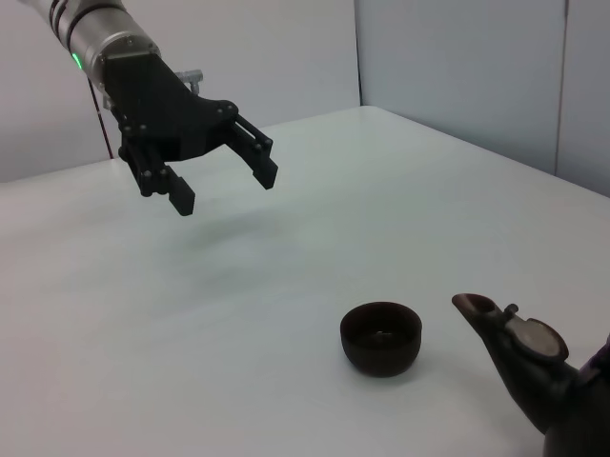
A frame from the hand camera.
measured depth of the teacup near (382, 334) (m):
0.376
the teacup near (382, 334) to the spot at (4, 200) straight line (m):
0.545
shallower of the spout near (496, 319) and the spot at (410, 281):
spout near (496, 319)
